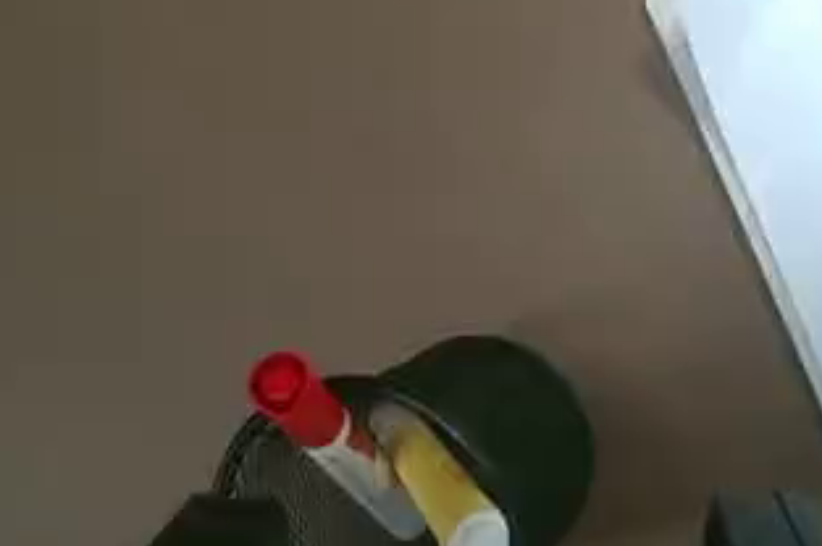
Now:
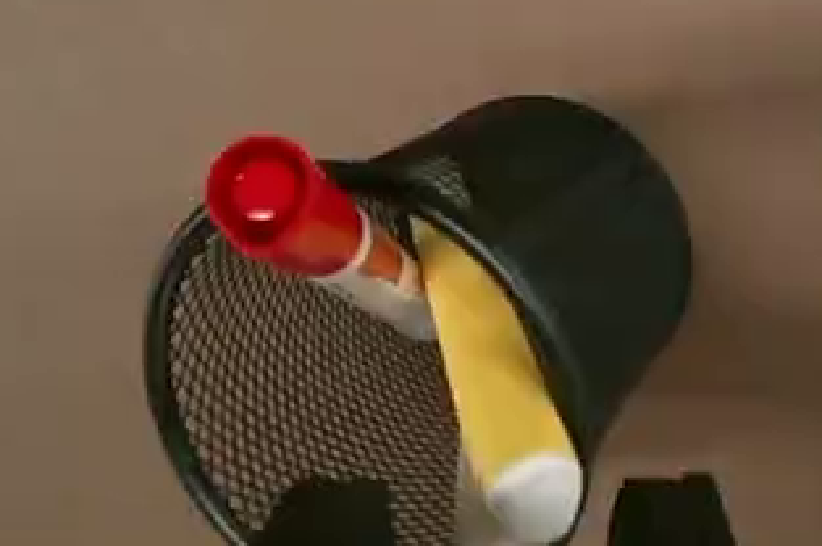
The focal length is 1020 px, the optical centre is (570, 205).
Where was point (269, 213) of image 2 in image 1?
[282, 395]
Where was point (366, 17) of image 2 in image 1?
[323, 315]
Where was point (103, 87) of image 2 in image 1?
[135, 419]
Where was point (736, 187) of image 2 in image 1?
[602, 365]
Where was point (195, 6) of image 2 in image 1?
[199, 339]
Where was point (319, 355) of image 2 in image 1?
out of view
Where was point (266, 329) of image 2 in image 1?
[289, 534]
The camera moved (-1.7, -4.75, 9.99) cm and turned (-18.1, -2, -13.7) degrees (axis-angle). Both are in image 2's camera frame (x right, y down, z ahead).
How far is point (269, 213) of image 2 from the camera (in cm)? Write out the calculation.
Same point in image 1: (282, 395)
Lens distortion: small
Without the rotation = (282, 395) rotated by (18.1, 2, 13.7) degrees = (322, 4)
Shift in y = 4 − 213 = -209 px
Pixels from centre = 4 − 205 = -201 px
Depth = (focal length × move down − pixels from centre × move ahead) ÷ shift = (1020 × (-4.75) − (-201) × 9.99) ÷ (-209) = (-4845 − (-2007.99)) ÷ (-209) = -2837.01 ÷ (-209) = 13.6 cm
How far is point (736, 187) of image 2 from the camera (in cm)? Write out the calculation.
Same point in image 1: (602, 365)
Lens distortion: small
Without the rotation = (602, 365) rotated by (18.1, 2, 13.7) degrees = (637, 51)
Shift in y = 51 − 187 = -136 px
Pixels from centre = 51 − 205 = -154 px
Depth = (focal length × move down − pixels from centre × move ahead) ÷ shift = (1020 × (-4.75) − (-154) × 9.99) ÷ (-136) = (-4845 − (-1538.46)) ÷ (-136) = -3306.54 ÷ (-136) = 24.3 cm
